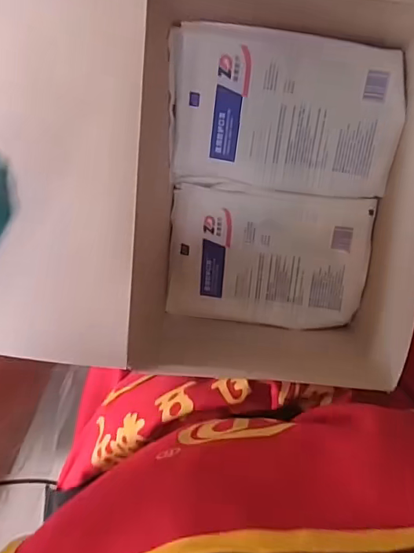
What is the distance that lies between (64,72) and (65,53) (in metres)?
0.012

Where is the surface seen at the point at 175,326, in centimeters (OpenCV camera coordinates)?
(-2.9, 5.0, 47.8)

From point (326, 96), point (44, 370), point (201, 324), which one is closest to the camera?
point (326, 96)

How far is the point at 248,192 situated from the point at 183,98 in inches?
3.91

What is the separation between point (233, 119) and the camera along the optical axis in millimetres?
385

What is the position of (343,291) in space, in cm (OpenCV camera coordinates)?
(13.7, 1.3, 42.6)

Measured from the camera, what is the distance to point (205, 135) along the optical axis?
0.395m

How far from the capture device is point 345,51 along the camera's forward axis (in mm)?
344

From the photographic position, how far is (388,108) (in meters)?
0.353

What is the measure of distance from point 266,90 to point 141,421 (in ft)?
0.939

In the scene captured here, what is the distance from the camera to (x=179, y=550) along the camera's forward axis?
0.552 feet

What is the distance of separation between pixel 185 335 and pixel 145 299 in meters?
0.058

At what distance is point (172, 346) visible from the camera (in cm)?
48.3

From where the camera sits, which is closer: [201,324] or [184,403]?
[184,403]

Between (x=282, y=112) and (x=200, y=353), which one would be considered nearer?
(x=282, y=112)

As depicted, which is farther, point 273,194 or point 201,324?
point 201,324

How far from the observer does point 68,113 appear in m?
0.296

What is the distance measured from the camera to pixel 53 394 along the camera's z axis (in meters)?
0.651

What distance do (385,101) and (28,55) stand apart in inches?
10.54

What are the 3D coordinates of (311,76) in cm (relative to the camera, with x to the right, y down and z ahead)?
(8.9, -16.8, 35.8)

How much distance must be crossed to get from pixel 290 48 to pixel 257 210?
0.460 ft

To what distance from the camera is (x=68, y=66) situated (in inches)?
11.62

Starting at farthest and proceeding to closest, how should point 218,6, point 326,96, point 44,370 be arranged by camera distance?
1. point 44,370
2. point 326,96
3. point 218,6
